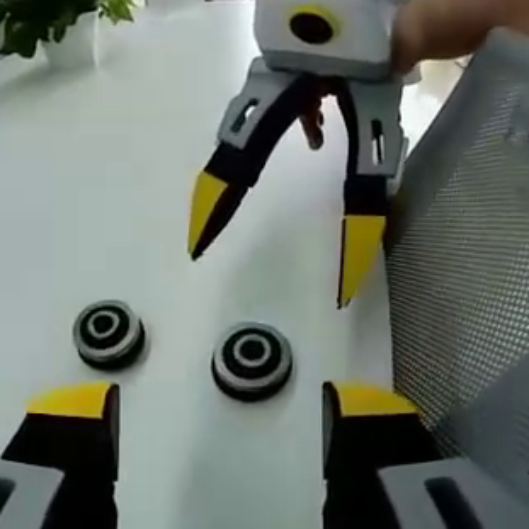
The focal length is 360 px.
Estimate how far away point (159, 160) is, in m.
0.37
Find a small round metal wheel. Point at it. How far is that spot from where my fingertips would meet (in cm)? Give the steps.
Where the fingertips would meet: at (247, 393), depth ≈ 11.6 cm
Small round metal wheel: at (250, 361), depth ≈ 17.6 cm
Forward = object depth - fingertip depth = 17.6 - 11.6 = 6.0 cm
Right of the fingertips ≈ 0.3 cm
Down from the fingertips ≈ 1.2 cm
Distance = sqrt(forward^2 + right^2 + down^2) = sqrt(6.0^2 + 0.3^2 + 1.2^2) = 6.1 cm
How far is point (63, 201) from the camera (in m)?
0.32
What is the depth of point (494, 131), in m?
0.21
